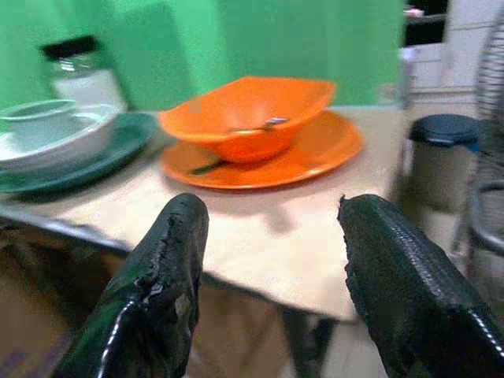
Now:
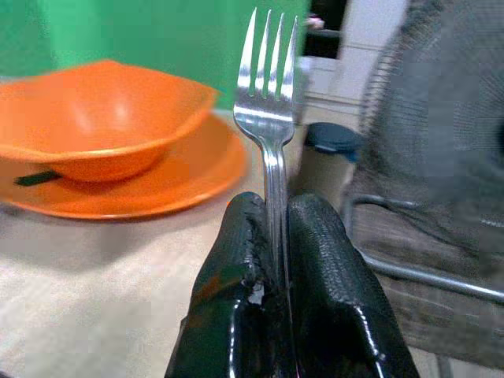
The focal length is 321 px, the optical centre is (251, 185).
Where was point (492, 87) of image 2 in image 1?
out of view
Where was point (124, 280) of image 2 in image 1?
[277, 228]
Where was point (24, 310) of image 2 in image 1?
[212, 245]
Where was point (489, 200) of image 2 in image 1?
out of view
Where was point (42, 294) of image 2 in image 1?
[221, 236]
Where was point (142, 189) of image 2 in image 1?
[279, 168]
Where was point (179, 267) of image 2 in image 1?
[318, 219]
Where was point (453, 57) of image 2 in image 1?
out of view
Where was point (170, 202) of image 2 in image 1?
[304, 173]
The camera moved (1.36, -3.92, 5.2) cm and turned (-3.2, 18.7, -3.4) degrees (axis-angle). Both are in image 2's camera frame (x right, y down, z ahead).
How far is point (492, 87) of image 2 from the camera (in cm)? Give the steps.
Same point in image 1: out of view, so can't triangulate
Depth ≈ 40.6 cm
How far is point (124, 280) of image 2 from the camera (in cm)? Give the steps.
Same point in image 1: (277, 228)
Lens distortion: small
Without the rotation = (277, 228) rotated by (3.2, -18.7, 3.4) degrees = (169, 209)
Parallax in y = 209 - 280 = -71 px
Pixels from centre = 209 - 185 = 24 px
Depth = (focal length * move down - pixels from centre * move ahead) / parallax = (321 * (-3.92) - 24 * 5.2) / (-71) = (-1258.32 - 124.8) / (-71) = -1383.12 / (-71) = 19.5 cm
